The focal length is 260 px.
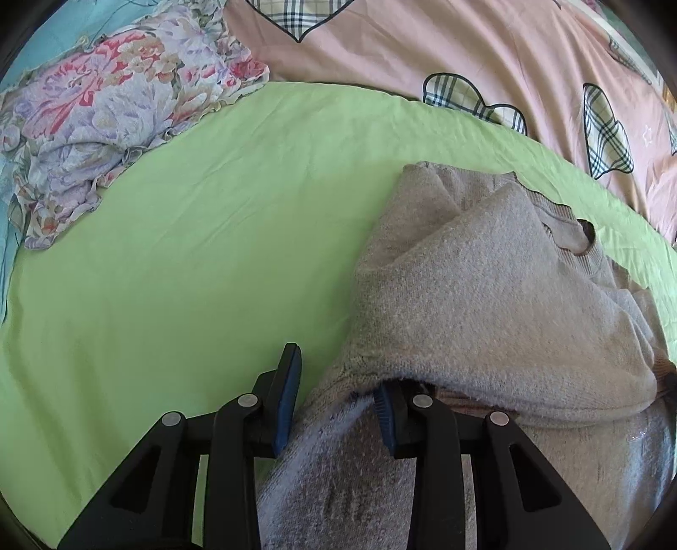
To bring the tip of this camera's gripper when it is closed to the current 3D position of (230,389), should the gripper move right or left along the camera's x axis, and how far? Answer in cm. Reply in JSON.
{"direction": "left", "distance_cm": 4.7}

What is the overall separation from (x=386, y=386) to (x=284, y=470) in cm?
5.2

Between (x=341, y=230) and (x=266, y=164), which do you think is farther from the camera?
(x=266, y=164)

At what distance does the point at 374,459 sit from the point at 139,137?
0.375 m

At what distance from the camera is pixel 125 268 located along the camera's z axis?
14.1 cm

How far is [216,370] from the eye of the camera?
11.1 cm

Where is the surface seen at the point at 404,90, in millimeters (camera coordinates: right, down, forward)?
(110, -299, 313)

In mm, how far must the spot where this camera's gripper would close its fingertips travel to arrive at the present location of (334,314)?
19

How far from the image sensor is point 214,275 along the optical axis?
0.145 meters

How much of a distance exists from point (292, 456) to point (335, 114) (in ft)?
1.045

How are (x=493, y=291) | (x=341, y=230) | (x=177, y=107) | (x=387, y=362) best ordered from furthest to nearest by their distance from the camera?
(x=177, y=107)
(x=341, y=230)
(x=493, y=291)
(x=387, y=362)

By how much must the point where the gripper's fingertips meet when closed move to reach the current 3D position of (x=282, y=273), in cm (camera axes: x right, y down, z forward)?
(-2.9, -4.0, 1.9)

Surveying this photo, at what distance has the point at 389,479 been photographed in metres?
0.086

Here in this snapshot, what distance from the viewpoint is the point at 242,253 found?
0.515 ft

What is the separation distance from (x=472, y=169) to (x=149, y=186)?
334 mm

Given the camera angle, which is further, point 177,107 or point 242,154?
point 177,107

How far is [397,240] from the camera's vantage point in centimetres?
15.0

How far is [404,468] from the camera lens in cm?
8.8

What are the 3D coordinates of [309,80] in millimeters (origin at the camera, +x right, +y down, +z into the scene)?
(-37, -322, 321)

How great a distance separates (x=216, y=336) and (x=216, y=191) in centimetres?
13.0

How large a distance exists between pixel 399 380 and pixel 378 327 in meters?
0.023

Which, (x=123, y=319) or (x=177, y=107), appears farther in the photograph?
(x=177, y=107)

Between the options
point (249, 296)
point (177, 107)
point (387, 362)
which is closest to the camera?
point (387, 362)

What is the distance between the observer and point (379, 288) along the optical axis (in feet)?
0.370

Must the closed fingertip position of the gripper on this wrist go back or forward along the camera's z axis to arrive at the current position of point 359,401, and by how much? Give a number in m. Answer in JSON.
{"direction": "back", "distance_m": 0.034}

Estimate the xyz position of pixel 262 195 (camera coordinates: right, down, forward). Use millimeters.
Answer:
(-55, -68, 188)

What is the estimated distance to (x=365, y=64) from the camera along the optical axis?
0.289 metres
